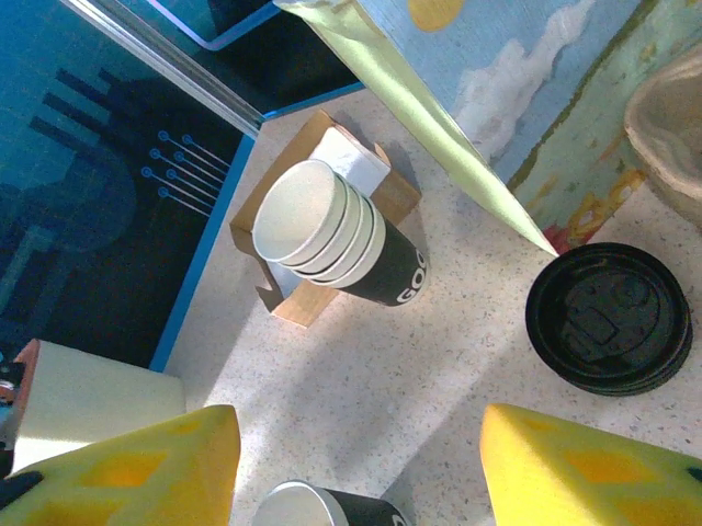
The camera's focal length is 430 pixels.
Farther one, point 647,430 or the pale green paper bag @ 527,99?
Answer:
point 647,430
Farther one, point 247,159 or point 634,55?
Answer:
point 247,159
Farther one, point 641,346 or point 179,392?
Answer:
point 179,392
Estimate the camera's range to point 631,34.
Answer:
24.2 centimeters
